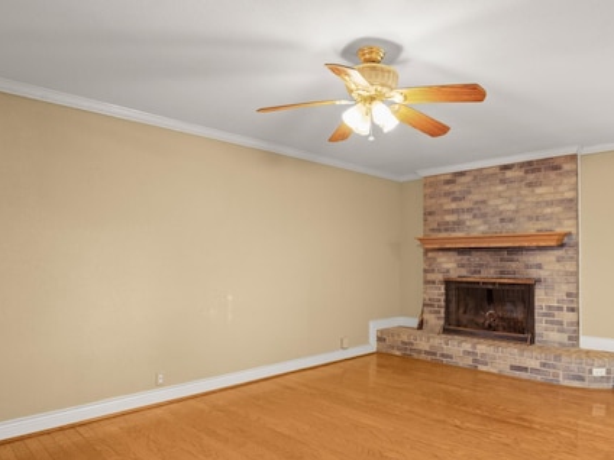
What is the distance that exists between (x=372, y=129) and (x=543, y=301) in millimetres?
2822

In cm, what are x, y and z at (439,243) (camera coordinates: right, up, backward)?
(176, -19, -558)

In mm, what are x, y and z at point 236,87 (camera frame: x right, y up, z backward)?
(-494, 1028, -3254)

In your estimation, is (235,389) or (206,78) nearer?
(206,78)

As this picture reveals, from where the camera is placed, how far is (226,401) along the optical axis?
3894mm

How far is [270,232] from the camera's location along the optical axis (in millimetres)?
4765

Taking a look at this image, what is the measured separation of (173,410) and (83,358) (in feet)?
2.73

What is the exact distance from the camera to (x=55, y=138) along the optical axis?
3.49 m

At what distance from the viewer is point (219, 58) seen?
111 inches

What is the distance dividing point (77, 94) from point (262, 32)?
1838 millimetres

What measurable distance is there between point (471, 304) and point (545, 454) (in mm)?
2903

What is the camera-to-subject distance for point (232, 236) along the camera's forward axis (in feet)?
14.6

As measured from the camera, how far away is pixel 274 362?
184 inches

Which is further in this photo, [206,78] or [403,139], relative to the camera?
[403,139]

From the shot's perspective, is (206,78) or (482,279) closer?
(206,78)

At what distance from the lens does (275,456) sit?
2.76 metres

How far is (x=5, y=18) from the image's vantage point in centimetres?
246

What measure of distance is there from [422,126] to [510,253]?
9.55 feet

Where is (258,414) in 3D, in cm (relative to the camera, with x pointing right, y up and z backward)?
(-39, -152, -354)

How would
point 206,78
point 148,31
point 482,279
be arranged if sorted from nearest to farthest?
point 148,31 < point 206,78 < point 482,279

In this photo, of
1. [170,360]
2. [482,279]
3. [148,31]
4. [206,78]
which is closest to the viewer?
[148,31]

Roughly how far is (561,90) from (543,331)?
288 cm

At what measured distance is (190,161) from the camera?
420 centimetres
